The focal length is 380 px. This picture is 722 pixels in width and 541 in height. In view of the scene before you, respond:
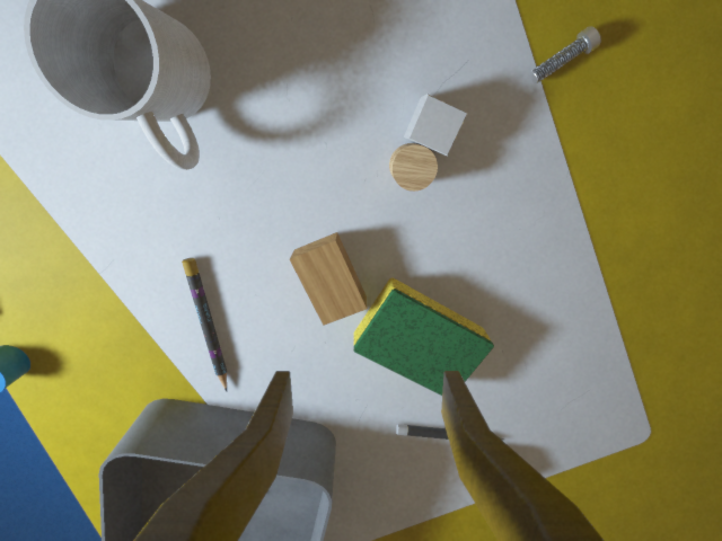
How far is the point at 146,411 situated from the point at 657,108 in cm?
51.6

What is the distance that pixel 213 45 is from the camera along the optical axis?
27.3cm

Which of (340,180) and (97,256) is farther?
(97,256)

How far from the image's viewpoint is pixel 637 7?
26.7 centimetres

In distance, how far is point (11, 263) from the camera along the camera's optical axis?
0.33 m

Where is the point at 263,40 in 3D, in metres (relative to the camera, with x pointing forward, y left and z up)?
(0.272, 0.070, 0.166)

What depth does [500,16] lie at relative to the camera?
0.27 m

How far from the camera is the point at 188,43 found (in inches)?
9.78

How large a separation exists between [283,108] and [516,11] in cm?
18.0

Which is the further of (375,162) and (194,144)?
(375,162)

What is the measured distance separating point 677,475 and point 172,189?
0.60 m

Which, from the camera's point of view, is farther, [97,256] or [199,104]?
[97,256]

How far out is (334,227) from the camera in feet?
1.05

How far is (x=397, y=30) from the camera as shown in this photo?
27.0cm

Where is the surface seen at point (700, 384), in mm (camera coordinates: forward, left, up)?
(383, -343, -116)

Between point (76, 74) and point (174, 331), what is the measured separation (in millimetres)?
217

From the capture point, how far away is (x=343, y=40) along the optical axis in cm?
27.2
